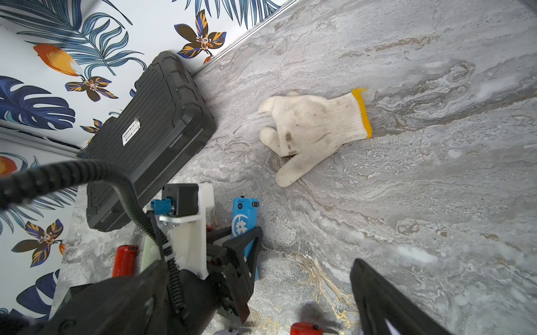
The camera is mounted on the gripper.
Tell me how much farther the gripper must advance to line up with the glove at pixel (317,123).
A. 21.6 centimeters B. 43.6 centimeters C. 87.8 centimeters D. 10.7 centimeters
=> A. 21.6 centimeters
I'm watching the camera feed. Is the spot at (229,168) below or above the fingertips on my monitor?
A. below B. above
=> B. above
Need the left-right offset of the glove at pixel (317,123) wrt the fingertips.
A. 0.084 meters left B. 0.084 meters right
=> B. 0.084 meters right
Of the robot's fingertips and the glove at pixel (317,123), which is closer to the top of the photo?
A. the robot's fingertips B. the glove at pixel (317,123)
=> B. the glove at pixel (317,123)
